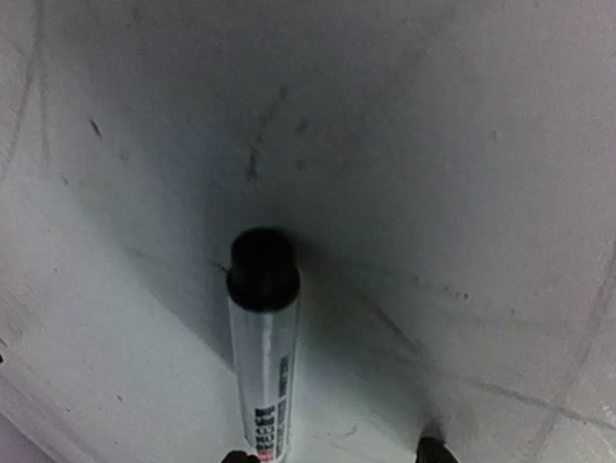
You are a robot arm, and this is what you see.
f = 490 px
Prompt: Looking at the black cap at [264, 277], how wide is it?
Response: 1.0 cm

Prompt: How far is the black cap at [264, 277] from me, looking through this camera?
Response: 7.0 cm

